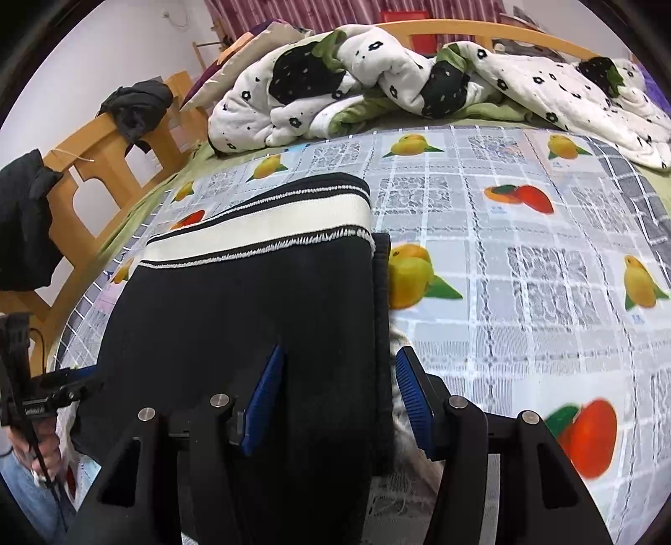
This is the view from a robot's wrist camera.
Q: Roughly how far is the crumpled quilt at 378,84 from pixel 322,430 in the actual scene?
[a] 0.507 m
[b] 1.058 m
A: [a]
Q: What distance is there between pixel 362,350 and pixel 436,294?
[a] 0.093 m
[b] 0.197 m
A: [a]
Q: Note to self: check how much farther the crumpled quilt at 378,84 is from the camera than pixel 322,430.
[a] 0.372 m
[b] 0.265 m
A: [b]
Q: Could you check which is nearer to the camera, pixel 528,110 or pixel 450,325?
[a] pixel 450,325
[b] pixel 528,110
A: [a]
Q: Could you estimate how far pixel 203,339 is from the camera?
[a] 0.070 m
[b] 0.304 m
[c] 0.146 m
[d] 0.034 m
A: [c]
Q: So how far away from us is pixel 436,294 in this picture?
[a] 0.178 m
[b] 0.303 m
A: [a]
